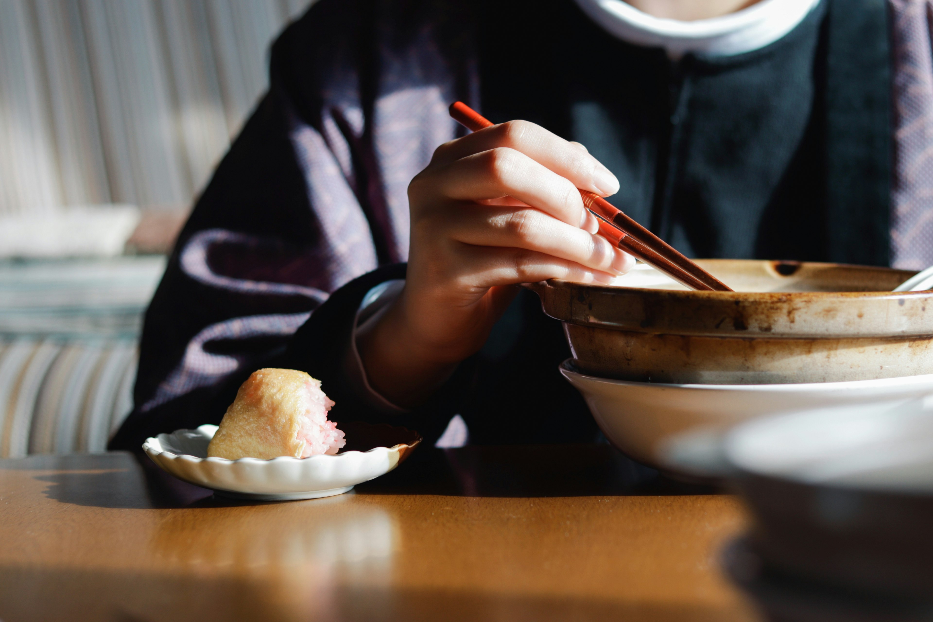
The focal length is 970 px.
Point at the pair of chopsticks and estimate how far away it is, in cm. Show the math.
Location: (620, 228)
Endpoints: (453, 104), (729, 289)
Apparent span = sqrt((729 - 453)^2 + (289 - 104)^2) = 332 px
Physical span ≈ 17.5 cm
Depth = focal length * physical span / apparent span = 970 * 17.5 / 332 = 51.1 cm
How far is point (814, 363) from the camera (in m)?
0.401
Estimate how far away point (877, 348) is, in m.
0.401
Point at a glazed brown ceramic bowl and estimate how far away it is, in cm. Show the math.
Location: (748, 323)
Endpoints: (544, 310), (930, 326)
Apparent span = sqrt((930 - 544)^2 + (326 - 310)^2) = 386 px
Physical span ≈ 16.2 cm
Depth = focal length * physical span / apparent span = 970 * 16.2 / 386 = 40.7 cm
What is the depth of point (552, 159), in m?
0.502
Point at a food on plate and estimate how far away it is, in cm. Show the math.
Location: (277, 419)
Endpoints: (217, 429), (333, 405)
Apparent span = sqrt((333 - 217)^2 + (429 - 405)^2) = 118 px
Physical span ≈ 5.7 cm
Depth = focal length * physical span / apparent span = 970 * 5.7 / 118 = 46.9 cm
